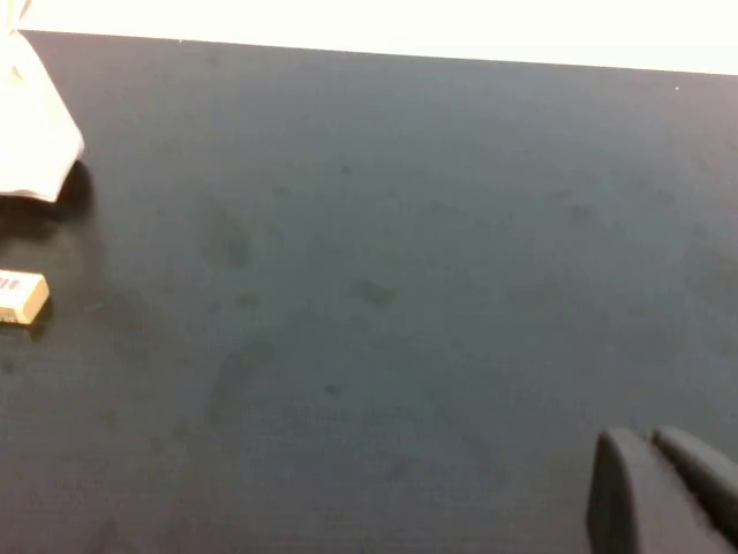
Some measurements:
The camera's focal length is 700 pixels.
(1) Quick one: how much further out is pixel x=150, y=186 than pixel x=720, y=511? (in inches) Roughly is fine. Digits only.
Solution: 11
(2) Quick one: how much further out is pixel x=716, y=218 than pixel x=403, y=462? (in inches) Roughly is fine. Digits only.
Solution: 4
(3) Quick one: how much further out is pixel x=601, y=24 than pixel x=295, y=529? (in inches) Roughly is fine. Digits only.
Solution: 11
